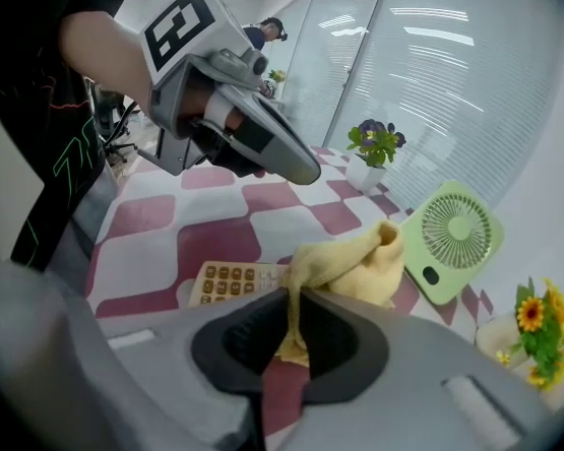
(1) Find the distance between the spot at pixel (312, 198) and the camera.
Options: 10.0 inches | 4.9 inches | 2.3 inches | 20.8 inches
Solution: 10.0 inches
(2) For the log: distance between the spot at pixel (247, 303) and the spot at pixel (345, 187)?
Options: 24.9 inches | 5.9 inches | 12.1 inches | 51.3 inches
Solution: 12.1 inches
(3) How far off is the spot at pixel (294, 224) from the spot at pixel (303, 131)?
Options: 56.5 inches | 114.2 inches
Solution: 56.5 inches
(4) How far is the spot at pixel (342, 75) from where the picture was taken?
Options: 29.2 inches | 50.1 inches
Solution: 29.2 inches
(5) What's the distance to the spot at pixel (294, 224) from the camera position?
Options: 8.0 inches | 13.2 inches
Solution: 8.0 inches
(6) Which is closer to the camera if you compare the spot at pixel (303, 131) and the spot at pixel (345, 187)?
Options: the spot at pixel (345, 187) | the spot at pixel (303, 131)
Solution: the spot at pixel (345, 187)
(7) How far off is the spot at pixel (247, 303) from whoever took this picture?
Options: 1.6 inches | 3.2 inches
Solution: 3.2 inches
(8) please estimate depth for the spot at pixel (203, 267)
Options: 4.8 inches | 2.7 inches
Solution: 4.8 inches
